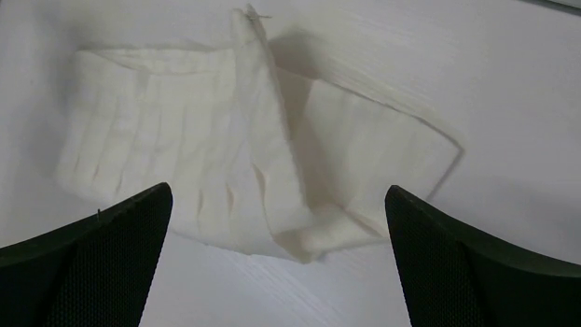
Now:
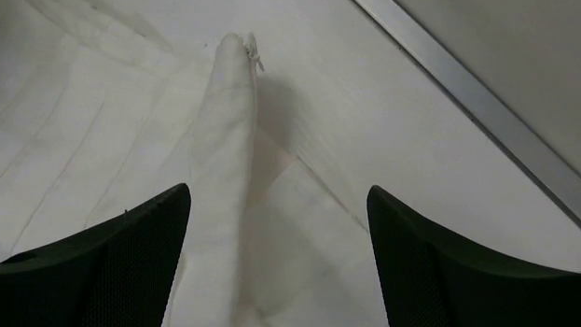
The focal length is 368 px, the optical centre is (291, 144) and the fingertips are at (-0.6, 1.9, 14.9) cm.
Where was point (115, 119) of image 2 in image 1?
[195, 112]
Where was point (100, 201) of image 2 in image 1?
[204, 167]
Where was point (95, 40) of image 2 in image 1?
[167, 69]
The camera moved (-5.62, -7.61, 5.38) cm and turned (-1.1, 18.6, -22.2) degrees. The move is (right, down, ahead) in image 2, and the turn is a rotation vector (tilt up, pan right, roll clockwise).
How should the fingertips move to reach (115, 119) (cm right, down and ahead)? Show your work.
Same point in image 1: (195, 112)
Lens distortion: small
Without the rotation = (195, 112) rotated by (1.1, -18.6, 22.2) degrees = (78, 35)
Shift in y = 35 - 119 = -84 px
Pixels from centre = 35 - 144 = -109 px
Depth = (focal length * move down - pixels from centre * move ahead) / shift = (368 * (-7.61) - (-109) * 5.38) / (-84) = (-2800.48 - (-586.42)) / (-84) = -2214.06 / (-84) = 26.4 cm
Right of the camera ≈ -12.8 cm
Down from the camera ≈ -1.9 cm
From the fingertips = (right, down, depth) - fingertips = (-12.8, -1.9, 26.4) - (-0.6, 1.9, 14.9) = (-12.2, -3.8, 11.5) cm
Between the fingers? no
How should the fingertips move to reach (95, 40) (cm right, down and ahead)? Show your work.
Same point in image 1: (167, 69)
Lens distortion: small
Without the rotation = (167, 69) rotated by (1.1, -18.6, 22.2) degrees = (64, -26)
Shift in y = -26 - 40 = -66 px
Pixels from centre = -26 - 144 = -170 px
Depth = (focal length * move down - pixels from centre * move ahead) / shift = (368 * (-7.61) - (-170) * 5.38) / (-66) = (-2800.48 - (-914.6)) / (-66) = -1885.88 / (-66) = 28.6 cm
Right of the camera ≈ -15.5 cm
Down from the camera ≈ -8.2 cm
From the fingertips = (right, down, depth) - fingertips = (-15.5, -8.2, 28.6) - (-0.6, 1.9, 14.9) = (-14.9, -10.1, 13.7) cm
Between the fingers? no
